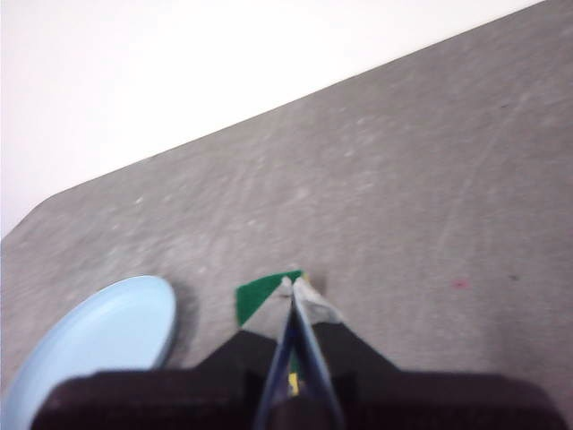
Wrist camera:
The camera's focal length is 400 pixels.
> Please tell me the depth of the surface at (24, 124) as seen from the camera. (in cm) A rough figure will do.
roughly 90 centimetres
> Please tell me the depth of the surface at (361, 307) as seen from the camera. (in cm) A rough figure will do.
roughly 34 centimetres
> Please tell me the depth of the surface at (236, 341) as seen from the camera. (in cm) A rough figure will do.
roughly 9 centimetres
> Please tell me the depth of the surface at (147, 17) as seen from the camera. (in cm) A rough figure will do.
roughly 73 centimetres
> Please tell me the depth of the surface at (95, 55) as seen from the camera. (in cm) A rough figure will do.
roughly 78 centimetres
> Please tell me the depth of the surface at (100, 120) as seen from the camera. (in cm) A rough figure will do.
roughly 87 centimetres
